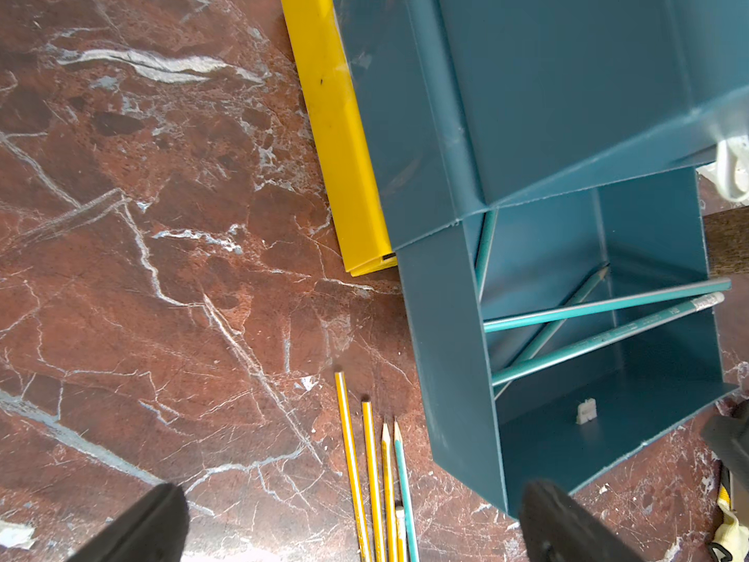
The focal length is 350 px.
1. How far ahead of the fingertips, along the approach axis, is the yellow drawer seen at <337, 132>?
17.6 centimeters
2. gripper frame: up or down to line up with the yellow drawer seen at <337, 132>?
Up
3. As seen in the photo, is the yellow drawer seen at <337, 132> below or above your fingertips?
Above
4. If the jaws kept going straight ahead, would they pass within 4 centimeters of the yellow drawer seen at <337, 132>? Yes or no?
No
